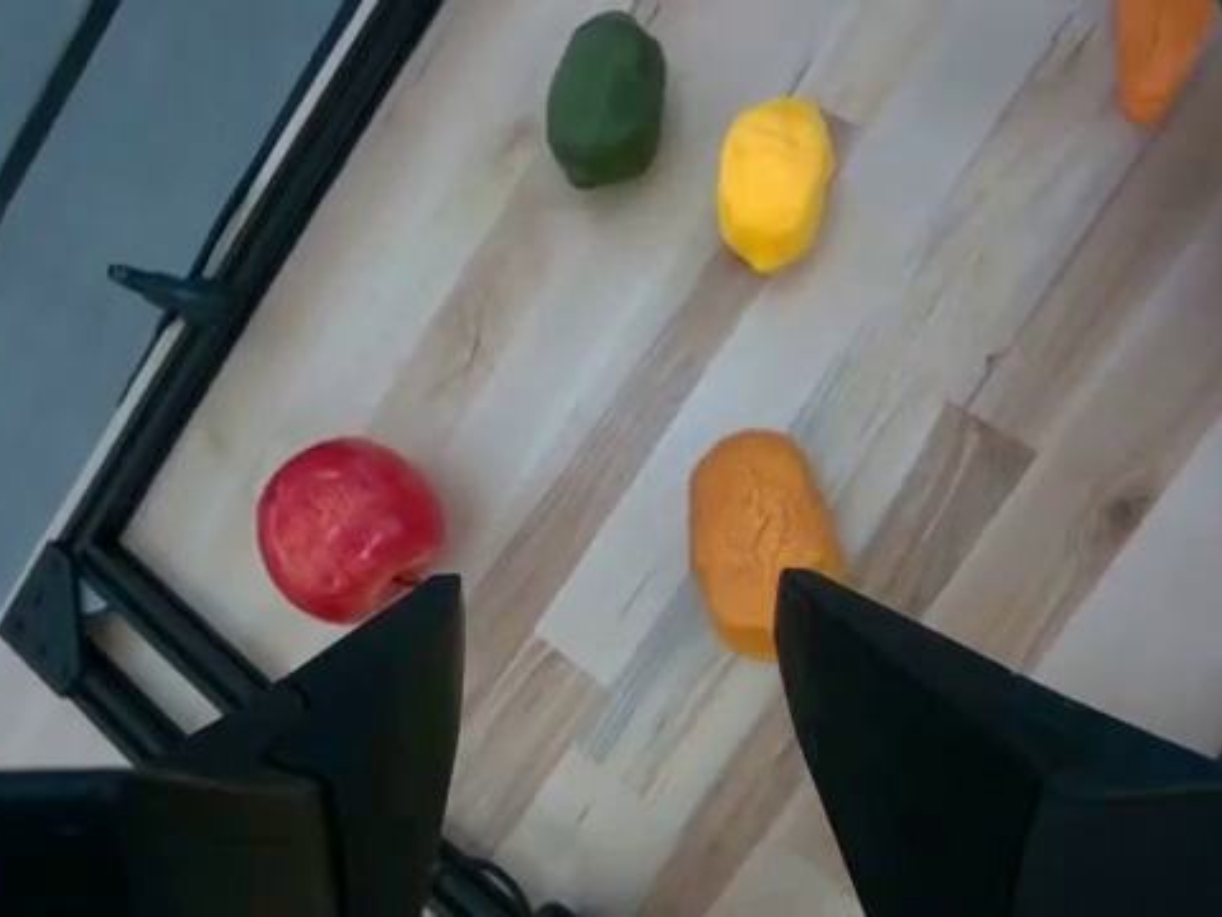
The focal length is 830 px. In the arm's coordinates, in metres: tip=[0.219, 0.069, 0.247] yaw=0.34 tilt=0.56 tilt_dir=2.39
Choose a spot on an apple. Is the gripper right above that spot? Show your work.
Apple: at (344, 526)
Going straight down, the gripper lands at: (728, 594)
Error right in the picture ≈ -0.156 m
Error up in the picture ≈ 0.028 m
Picture right, in the arm's axes = (cos(yaw), sin(yaw)) = (cos(0.34), sin(0.34)) = (0.943, 0.333)
Picture up, in the arm's axes = (-sin(yaw), cos(yaw)) = (-0.333, 0.943)
Move = error right × picture right + error up × picture up = -0.156 × (0.943, 0.333) + 0.028 × (-0.333, 0.943) = (-0.156, -0.026) m
New position = tip + move = (0.219, 0.069) + (-0.156, -0.026) = (0.063, 0.043) m
Length of the move = √((-0.156)² + (-0.026)²) = 0.158 m
Lined up (within 0.02 m)? 0.158 ≥ 0.02, so no
